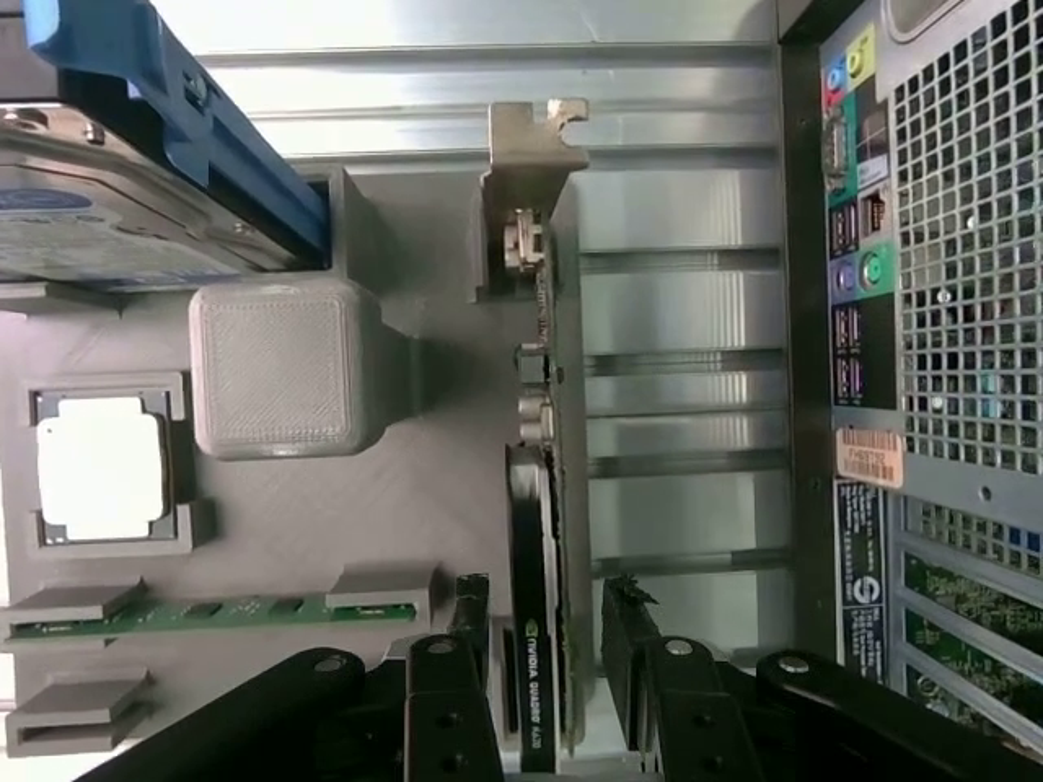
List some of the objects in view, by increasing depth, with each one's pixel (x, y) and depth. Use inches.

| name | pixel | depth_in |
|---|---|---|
| gray plastic cube | [284, 367] | 3.9 |
| hard drive | [124, 165] | 4.3 |
| green RAM stick | [145, 615] | 8.7 |

